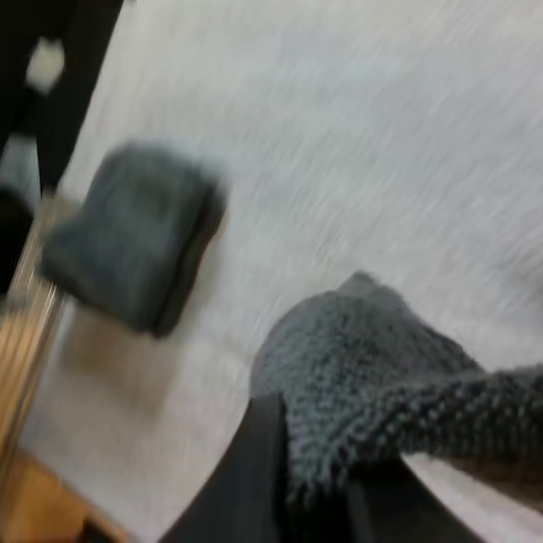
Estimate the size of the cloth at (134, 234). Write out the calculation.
Physical span ~ 14.0 cm
Edges: (97, 307), (175, 157)
Span in the image = sqrt((175 - 97)**2 + (307 - 157)**2) = 169 px
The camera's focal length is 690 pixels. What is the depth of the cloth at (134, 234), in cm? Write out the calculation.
Depth = focal length * physical span / span in the image = 690 * 14.0 / 169 = 57.2 cm
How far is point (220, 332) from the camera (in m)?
0.557
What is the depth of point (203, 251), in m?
0.583
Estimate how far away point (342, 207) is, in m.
0.511
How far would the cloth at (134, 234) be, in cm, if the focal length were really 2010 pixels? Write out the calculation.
Depth = focal length * physical span / span in the image = 2010 * 14.0 / 169 = 166.5 cm
